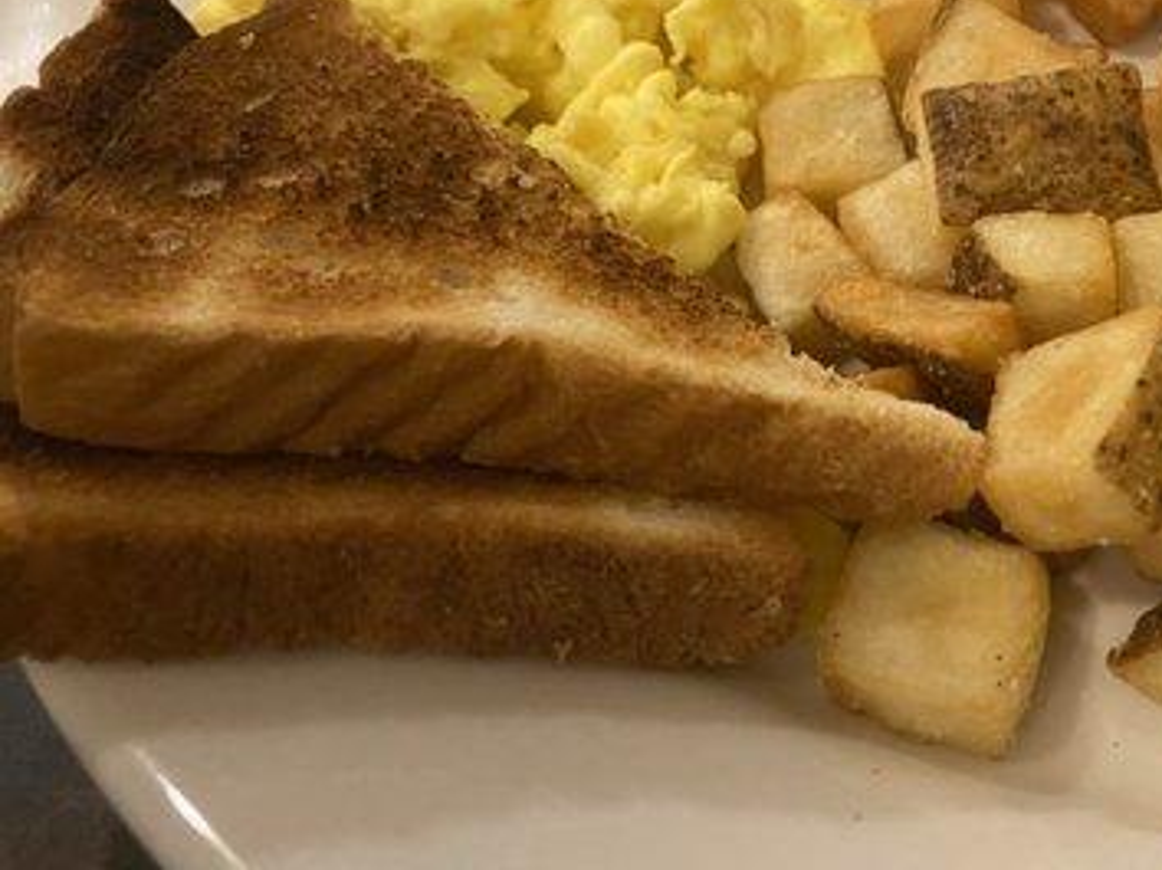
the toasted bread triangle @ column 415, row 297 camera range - 341 mm
